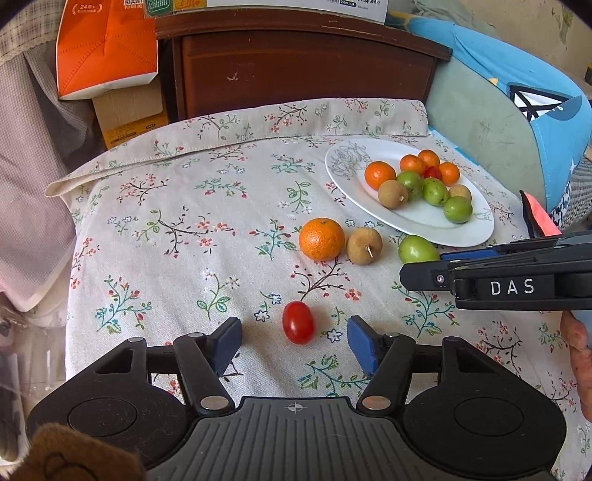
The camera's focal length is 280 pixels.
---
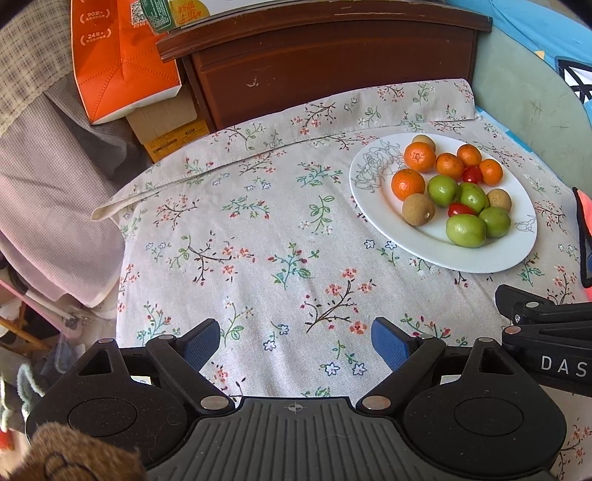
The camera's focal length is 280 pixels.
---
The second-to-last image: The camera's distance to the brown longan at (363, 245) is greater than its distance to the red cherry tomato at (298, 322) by 0.04 metres.
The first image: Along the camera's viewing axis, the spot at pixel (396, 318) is 0.18 metres out.
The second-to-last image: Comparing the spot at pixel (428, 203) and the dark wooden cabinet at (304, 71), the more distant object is the dark wooden cabinet at (304, 71).
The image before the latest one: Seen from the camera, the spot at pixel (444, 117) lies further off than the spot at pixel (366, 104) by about 0.06 metres.
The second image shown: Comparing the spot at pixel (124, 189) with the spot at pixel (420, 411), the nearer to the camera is the spot at pixel (420, 411).
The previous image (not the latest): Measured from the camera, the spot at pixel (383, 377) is 0.07 metres away.
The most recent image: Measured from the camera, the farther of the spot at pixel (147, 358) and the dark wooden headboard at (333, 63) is the dark wooden headboard at (333, 63).
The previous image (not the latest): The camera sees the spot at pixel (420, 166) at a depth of 0.28 metres.
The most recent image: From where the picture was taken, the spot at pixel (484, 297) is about 0.18 metres away.
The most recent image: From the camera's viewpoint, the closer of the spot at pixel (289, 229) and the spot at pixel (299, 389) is the spot at pixel (299, 389).
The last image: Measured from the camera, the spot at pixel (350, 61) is 0.30 metres away.
